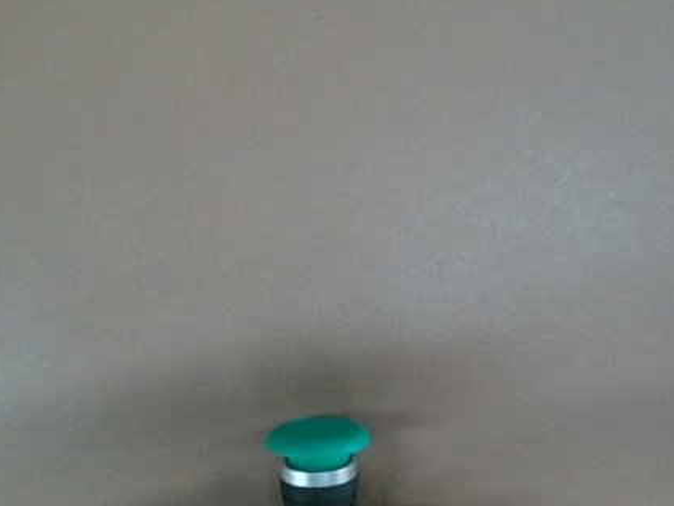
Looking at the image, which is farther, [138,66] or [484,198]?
[138,66]

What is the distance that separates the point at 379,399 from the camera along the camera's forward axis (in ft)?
0.784

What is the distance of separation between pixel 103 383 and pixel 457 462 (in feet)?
0.475

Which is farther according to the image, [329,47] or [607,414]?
[329,47]

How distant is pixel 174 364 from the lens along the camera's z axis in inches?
9.88

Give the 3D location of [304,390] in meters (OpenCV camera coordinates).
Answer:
(-0.013, 0.054, 0.243)

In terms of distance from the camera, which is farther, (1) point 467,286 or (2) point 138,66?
(2) point 138,66

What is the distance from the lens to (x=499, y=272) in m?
0.236

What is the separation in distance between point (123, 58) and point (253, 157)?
65mm

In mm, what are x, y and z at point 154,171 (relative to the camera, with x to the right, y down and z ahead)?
(-71, -32, 257)

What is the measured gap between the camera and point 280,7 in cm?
25.4

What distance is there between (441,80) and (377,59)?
2.6 cm

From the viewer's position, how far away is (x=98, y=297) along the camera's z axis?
25.7 cm

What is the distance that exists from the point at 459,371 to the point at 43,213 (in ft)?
0.581

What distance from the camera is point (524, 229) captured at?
0.235m

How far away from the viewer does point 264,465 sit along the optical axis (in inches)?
9.58

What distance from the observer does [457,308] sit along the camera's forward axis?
0.778 ft

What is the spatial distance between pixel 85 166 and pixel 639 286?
0.734 ft

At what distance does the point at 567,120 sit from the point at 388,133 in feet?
0.228

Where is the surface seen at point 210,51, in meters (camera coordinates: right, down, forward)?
(-0.049, -0.079, 0.257)

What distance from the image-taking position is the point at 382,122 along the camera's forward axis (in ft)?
0.806
